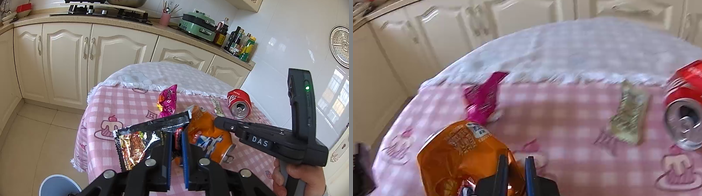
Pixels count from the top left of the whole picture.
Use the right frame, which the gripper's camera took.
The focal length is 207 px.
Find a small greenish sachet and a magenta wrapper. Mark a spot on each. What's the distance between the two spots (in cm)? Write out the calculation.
Small greenish sachet: pixel (630, 114), depth ≈ 18.8 cm
Magenta wrapper: pixel (483, 99), depth ≈ 19.8 cm
Difference across the image ≈ 14.9 cm
Depth difference = 19.8 - 18.8 = 1.0 cm
Distance = √(difference across the image² + depth difference²) = √(14.9² + 1.0²) = 14.9 cm
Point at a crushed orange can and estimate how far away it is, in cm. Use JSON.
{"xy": [455, 159], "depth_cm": 13.5}
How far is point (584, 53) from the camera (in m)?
0.285
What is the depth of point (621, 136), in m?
0.177
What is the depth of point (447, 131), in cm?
13.6
